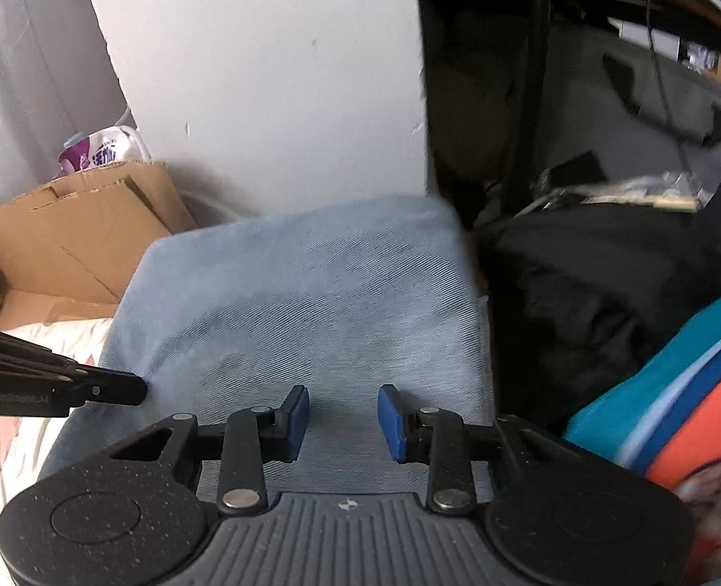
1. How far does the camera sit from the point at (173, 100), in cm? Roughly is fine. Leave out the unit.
23
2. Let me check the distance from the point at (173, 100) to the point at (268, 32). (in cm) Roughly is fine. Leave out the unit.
10
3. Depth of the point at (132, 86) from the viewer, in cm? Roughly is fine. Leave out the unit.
22
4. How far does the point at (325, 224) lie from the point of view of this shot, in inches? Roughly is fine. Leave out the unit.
8
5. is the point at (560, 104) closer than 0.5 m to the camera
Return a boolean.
True
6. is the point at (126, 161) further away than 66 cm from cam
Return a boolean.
False
